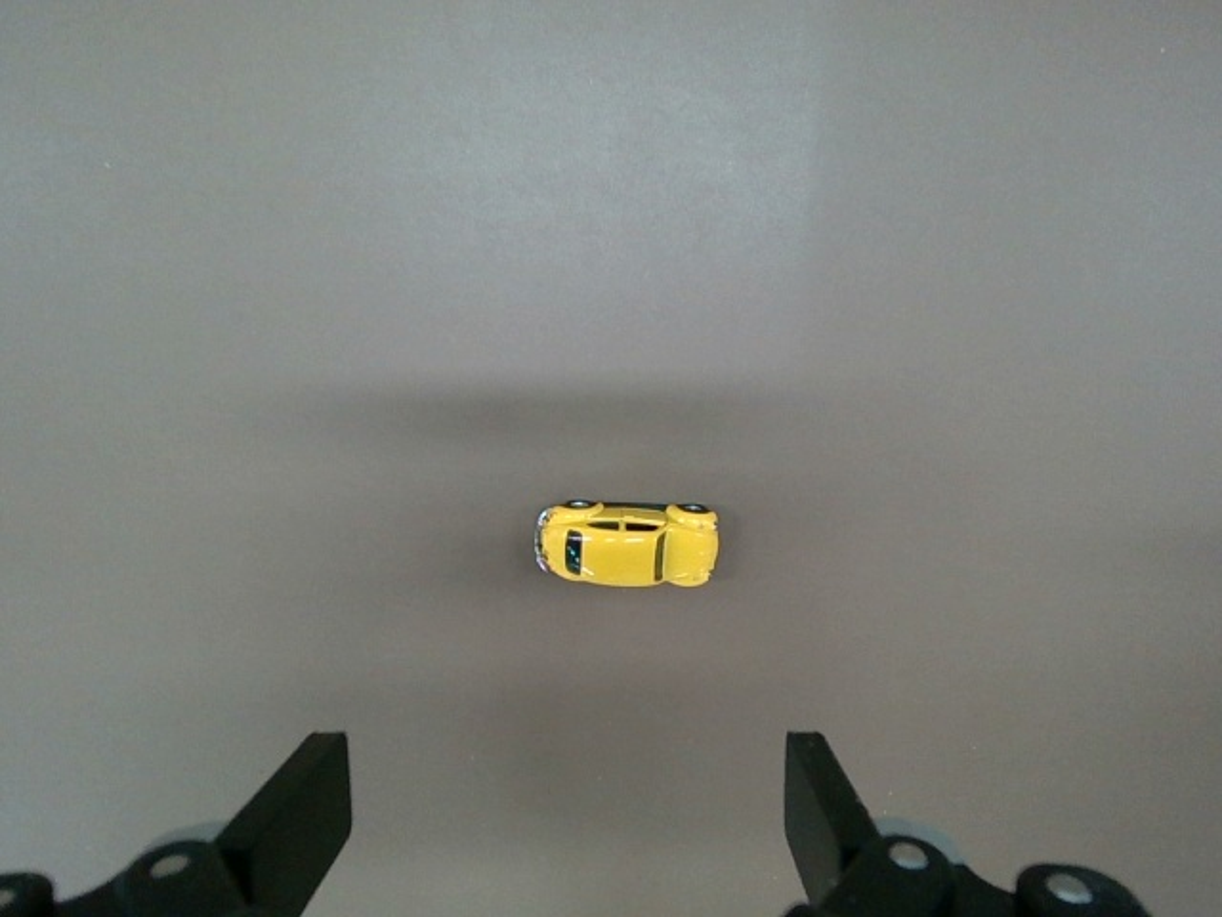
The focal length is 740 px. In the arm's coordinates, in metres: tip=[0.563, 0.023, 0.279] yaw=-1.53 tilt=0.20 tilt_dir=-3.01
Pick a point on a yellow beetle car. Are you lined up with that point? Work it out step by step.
Yellow beetle car: pixel (587, 543)
Where the gripper would land: (590, 433)
Offset right in the picture ≈ -0.002 m
Offset up in the picture ≈ -0.055 m
Picture right, in the arm's axes = (cos(yaw), sin(yaw)) = (cos(-1.53), sin(-1.53)) = (0.041, -0.999)
Picture up, in the arm's axes = (-sin(yaw), cos(yaw)) = (0.999, 0.041)
Move = offset right × picture right + offset up × picture up = -0.002 × (0.041, -0.999) + (-0.055) × (0.999, 0.041) = (-0.055, 0.000) m
Goal = tip + move = (0.563, 0.023) + (-0.055, 0.000) = (0.508, 0.023) m
Distance to move = √((-0.055)² + 0.000²) = 0.055 m
Lined up (within 0.02 m)? 0.055 ≥ 0.02, so no
